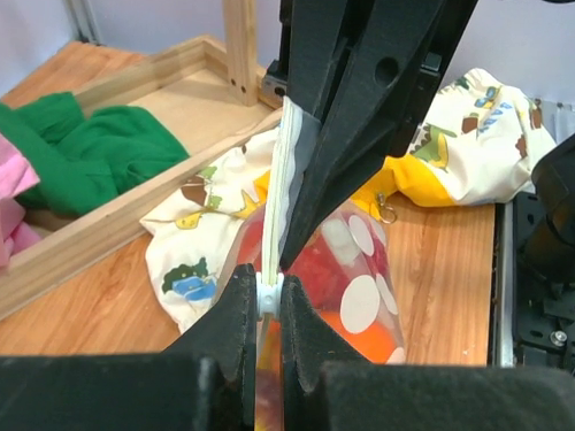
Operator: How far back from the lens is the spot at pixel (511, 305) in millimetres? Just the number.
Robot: 442
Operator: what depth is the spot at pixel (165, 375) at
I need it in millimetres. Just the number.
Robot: 33
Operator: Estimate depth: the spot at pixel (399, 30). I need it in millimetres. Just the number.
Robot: 145
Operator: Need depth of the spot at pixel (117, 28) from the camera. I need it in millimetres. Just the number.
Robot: 805
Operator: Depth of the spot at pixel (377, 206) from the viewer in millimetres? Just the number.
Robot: 515
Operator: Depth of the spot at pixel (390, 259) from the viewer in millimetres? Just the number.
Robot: 478
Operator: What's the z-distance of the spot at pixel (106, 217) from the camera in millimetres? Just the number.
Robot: 443
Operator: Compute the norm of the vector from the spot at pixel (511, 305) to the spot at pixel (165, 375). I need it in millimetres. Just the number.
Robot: 475
